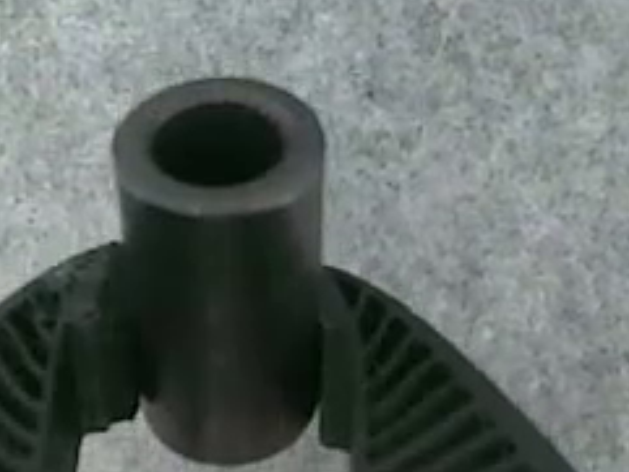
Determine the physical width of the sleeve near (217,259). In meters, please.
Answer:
0.020
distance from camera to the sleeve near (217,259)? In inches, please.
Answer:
4.4
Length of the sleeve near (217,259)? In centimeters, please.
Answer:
4.4
